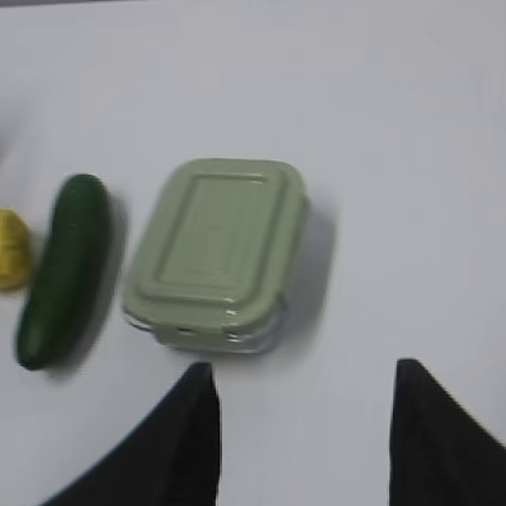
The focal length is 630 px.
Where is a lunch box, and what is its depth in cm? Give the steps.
Pixel: (220, 256)
Opposite edges: (143, 233), (293, 272)
Apparent size = sqrt((293 - 143)^2 + (272 - 233)^2) = 155 px
Physical size ≈ 10.3 cm
Distance = focal length * physical size / apparent size = 630 * 10.3 / 155 = 41.9 cm
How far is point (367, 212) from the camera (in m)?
0.467
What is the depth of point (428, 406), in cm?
9.7
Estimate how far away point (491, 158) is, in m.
0.482
